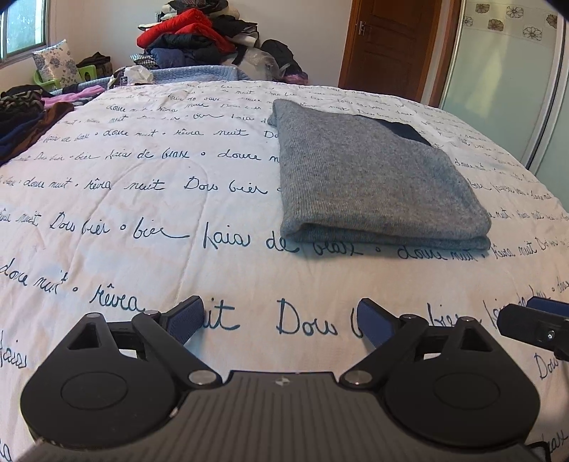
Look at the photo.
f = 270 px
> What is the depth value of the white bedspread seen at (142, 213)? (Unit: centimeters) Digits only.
20.8
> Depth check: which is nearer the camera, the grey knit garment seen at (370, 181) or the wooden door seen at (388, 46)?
grey knit garment
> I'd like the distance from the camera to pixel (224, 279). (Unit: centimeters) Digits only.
17.1
